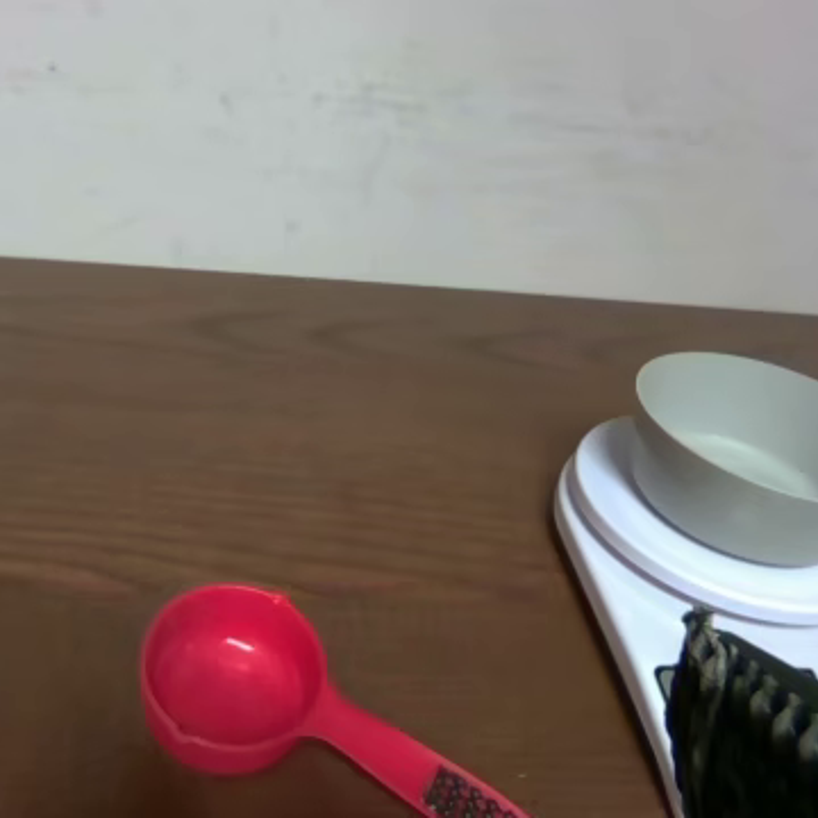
Query: Say whether the arm needs to shift left or right to align with the bowl at (x=732, y=419). Reply in plain English.
Result: Right.
Query: left/right + up/down from the tool axis to the red scoop at (x=239, y=694)
Reply in plain English.
Result: Just 1.3 in left and 5.6 in down.
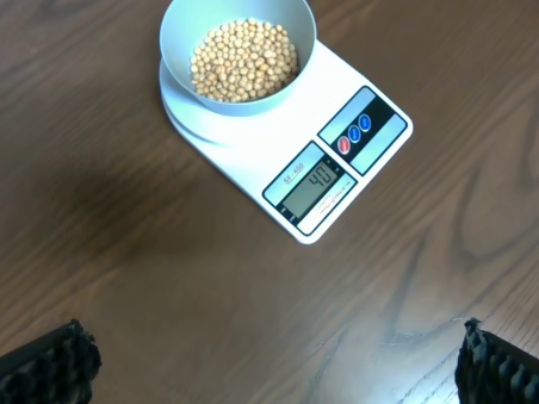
Query: Say whether the arm needs to shift left or right to align with the display at (x=320, y=178). Reply in plain English.
Result: Right.
